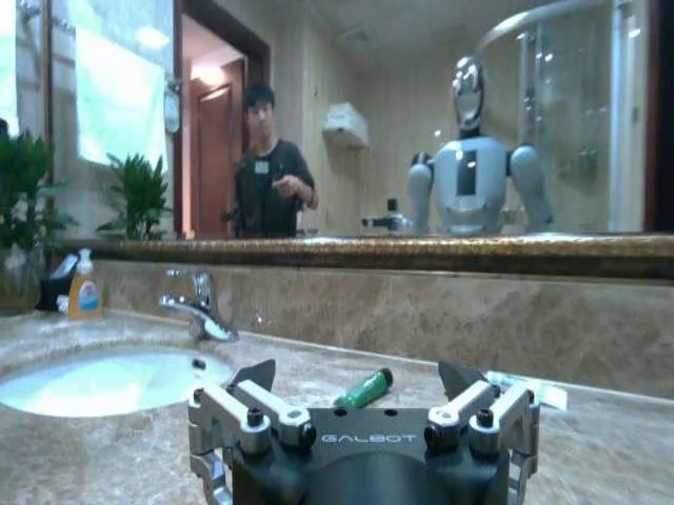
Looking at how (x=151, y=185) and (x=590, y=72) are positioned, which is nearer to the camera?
(x=151, y=185)

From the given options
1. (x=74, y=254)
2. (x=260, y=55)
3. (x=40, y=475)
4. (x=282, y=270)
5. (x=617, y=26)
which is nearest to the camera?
(x=40, y=475)

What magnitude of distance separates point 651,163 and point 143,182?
6.675ft

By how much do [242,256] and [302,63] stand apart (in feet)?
6.47

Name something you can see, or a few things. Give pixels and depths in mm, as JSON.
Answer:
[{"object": "tube", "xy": [551, 396], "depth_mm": 475}, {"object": "green stick", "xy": [364, 388], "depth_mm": 483}]

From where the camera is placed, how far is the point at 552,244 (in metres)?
0.53

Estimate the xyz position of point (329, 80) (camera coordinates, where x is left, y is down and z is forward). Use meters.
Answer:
(0.088, -1.111, 2.807)

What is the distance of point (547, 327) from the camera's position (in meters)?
0.55

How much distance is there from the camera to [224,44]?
2.50 m

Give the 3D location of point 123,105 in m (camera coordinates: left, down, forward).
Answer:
(1.028, -0.553, 1.615)

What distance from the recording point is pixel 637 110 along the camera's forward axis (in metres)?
1.61

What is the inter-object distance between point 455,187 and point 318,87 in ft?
5.42

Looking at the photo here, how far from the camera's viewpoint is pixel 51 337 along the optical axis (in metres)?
0.83

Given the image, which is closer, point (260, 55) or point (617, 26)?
point (617, 26)

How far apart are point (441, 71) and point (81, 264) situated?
285.0cm

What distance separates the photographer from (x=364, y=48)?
119.62 inches

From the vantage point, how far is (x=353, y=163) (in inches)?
125.25

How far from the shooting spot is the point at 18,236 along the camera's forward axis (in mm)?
1099
